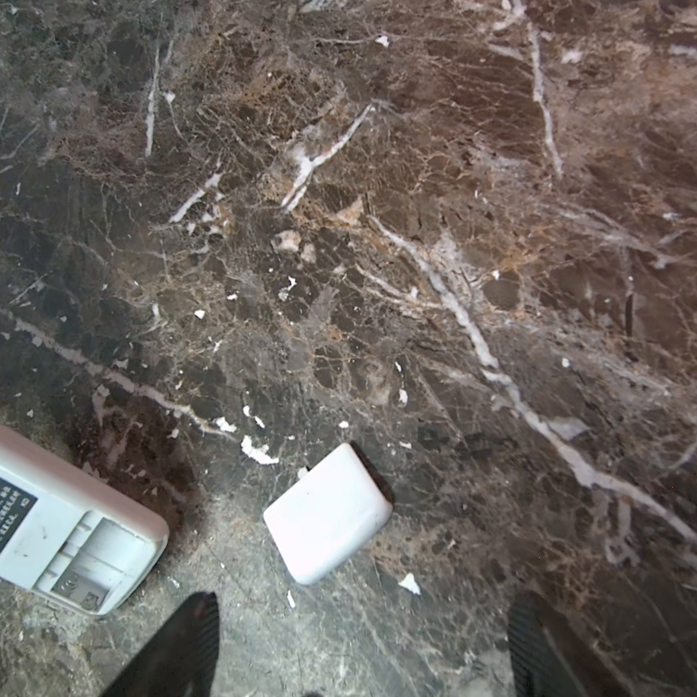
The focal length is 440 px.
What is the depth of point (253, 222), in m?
0.238
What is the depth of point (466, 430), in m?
0.180
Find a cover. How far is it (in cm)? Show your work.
Position in the image: (327, 513)
Edge pixels: (280, 553), (379, 472)
Span in pixels = sqrt((379 - 280)^2 + (553 - 472)^2) = 128 px
True span: about 5.2 cm
Distance from the camera = focal length * true span / span in pixels = 440 * 5.2 / 128 = 17.9 cm
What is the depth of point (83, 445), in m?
0.232
